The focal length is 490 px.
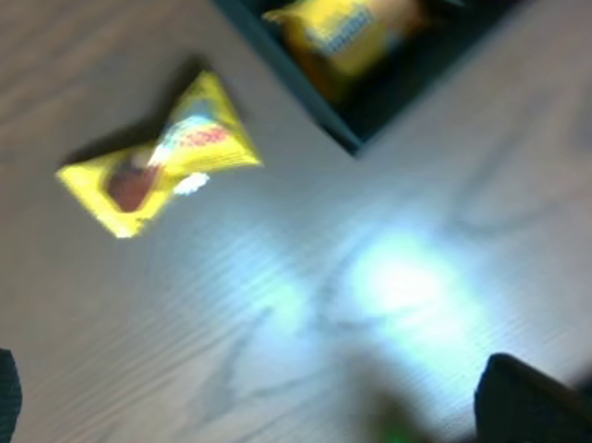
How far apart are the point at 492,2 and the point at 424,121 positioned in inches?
3.26

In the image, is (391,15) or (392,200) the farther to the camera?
(392,200)

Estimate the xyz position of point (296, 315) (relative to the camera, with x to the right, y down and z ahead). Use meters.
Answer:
(-0.001, 0.063, 0.338)

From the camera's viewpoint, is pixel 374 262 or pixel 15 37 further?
pixel 374 262

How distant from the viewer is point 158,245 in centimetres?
30.7

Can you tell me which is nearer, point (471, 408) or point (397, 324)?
point (397, 324)

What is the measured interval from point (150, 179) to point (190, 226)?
5.6 centimetres

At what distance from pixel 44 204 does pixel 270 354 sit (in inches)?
7.08

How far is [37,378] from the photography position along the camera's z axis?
0.326 metres

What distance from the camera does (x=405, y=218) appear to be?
327mm

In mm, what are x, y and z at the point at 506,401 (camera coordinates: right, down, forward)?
(36, 31, 90)

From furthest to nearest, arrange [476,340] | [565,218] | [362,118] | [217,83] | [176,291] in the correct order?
[476,340] > [565,218] > [176,291] > [217,83] > [362,118]

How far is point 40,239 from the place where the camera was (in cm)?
29.4

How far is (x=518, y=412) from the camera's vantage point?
3.41 inches

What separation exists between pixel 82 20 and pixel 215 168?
11.1cm

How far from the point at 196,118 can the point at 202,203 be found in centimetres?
6.9

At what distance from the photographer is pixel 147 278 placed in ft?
1.030

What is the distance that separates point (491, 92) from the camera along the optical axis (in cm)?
30.8

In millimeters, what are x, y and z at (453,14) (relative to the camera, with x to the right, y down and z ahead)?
(82, -109, 263)

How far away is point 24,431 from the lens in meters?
0.338

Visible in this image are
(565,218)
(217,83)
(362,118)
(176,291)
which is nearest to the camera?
(362,118)

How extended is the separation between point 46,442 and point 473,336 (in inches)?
12.46

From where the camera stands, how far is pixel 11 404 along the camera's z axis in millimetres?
90
